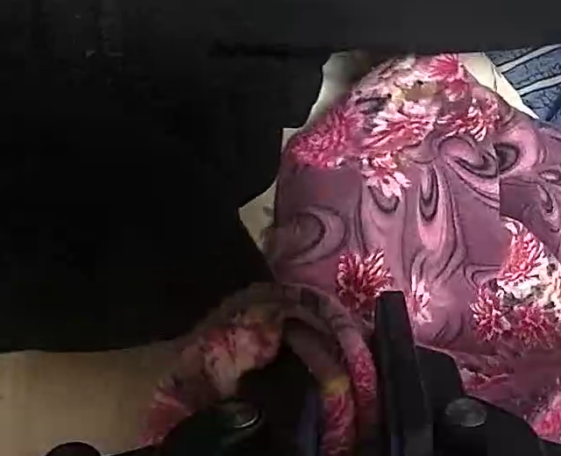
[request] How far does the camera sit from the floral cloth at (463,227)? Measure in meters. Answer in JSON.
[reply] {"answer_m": 0.153}
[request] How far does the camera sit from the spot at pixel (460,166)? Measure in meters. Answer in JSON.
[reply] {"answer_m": 0.156}
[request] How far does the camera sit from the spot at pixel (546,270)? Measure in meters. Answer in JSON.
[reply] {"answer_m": 0.160}
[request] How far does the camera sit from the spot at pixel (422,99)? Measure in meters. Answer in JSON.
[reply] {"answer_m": 0.152}
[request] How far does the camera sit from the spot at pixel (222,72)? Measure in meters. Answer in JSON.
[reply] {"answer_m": 0.139}
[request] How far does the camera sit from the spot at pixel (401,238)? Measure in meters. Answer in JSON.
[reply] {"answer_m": 0.143}
